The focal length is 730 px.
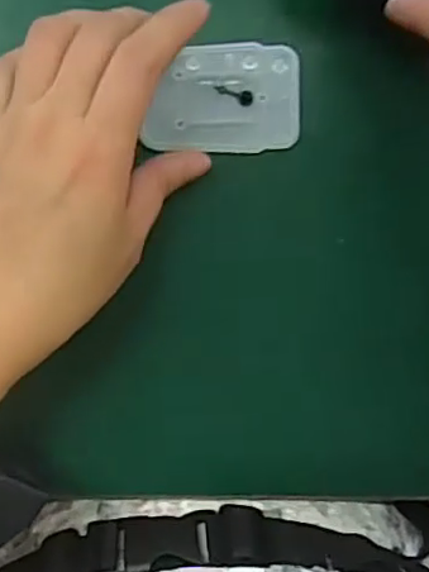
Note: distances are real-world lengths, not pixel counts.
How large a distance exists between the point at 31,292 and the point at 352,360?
149 mm

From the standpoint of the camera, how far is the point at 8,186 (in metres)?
0.26

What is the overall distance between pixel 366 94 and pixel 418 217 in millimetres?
56

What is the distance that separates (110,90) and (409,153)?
136 millimetres

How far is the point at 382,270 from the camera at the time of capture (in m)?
0.33

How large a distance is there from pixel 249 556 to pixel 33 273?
0.15 metres

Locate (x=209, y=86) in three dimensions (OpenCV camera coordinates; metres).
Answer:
(-0.003, -0.086, 0.316)

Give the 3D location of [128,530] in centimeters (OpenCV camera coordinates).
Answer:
(-3.8, 10.7, 31.7)

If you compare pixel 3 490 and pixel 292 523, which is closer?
pixel 3 490

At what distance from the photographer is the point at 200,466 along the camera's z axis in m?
0.33

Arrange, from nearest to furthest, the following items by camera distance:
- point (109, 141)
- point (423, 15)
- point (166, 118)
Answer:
1. point (109, 141)
2. point (423, 15)
3. point (166, 118)

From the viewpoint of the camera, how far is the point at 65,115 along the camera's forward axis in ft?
0.83

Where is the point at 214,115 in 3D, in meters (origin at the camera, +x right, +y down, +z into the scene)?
(0.000, -0.073, 0.317)

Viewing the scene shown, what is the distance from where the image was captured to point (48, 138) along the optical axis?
252 millimetres

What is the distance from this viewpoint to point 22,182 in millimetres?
253

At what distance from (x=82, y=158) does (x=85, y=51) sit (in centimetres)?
4.1

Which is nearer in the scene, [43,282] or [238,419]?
[43,282]

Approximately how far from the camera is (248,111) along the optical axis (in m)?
0.32

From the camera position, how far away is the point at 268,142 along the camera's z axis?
32.1 centimetres

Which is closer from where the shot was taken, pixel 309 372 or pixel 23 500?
pixel 23 500

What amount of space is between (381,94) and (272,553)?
19.8 centimetres

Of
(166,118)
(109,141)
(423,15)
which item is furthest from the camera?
(166,118)

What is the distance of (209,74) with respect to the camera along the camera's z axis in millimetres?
315
